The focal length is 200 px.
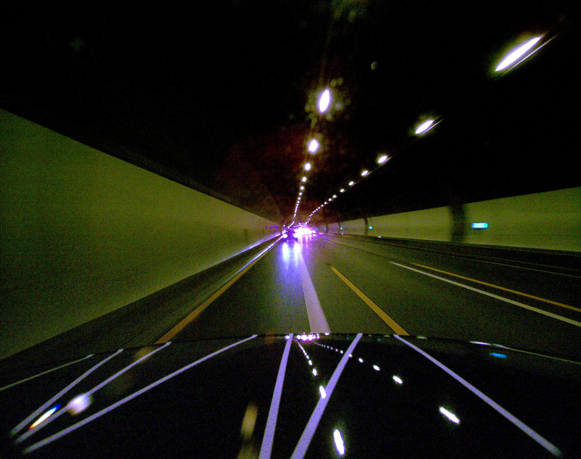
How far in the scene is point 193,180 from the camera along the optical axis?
694 centimetres

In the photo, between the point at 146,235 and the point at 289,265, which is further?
the point at 289,265

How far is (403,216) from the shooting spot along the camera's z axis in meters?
23.4

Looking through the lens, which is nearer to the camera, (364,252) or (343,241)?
(364,252)

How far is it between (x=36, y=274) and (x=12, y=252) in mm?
405

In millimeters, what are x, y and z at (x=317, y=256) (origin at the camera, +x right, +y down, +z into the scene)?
(1718, 1687, 13783)

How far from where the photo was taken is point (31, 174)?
2.86 meters

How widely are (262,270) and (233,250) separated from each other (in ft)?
13.3

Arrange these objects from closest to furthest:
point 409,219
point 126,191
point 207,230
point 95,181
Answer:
point 95,181, point 126,191, point 207,230, point 409,219

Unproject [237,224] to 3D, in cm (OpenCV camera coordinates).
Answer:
(-362, -49, 1355)

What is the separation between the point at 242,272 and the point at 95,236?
16.1 ft

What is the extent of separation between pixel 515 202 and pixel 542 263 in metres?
3.81

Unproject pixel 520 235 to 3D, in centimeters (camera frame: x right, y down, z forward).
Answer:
(1307, 21, 1166)

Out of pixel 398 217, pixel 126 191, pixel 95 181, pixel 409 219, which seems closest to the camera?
pixel 95 181

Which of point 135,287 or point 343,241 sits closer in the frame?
point 135,287

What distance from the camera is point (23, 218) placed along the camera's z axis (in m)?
2.83

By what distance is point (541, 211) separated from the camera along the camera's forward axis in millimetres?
10567

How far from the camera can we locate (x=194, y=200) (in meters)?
7.41

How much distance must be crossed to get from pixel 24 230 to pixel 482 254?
62.9ft

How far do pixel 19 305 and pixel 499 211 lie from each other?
19.4 m

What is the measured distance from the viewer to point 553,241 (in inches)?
401

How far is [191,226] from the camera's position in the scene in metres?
7.43

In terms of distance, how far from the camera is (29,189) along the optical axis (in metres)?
2.88
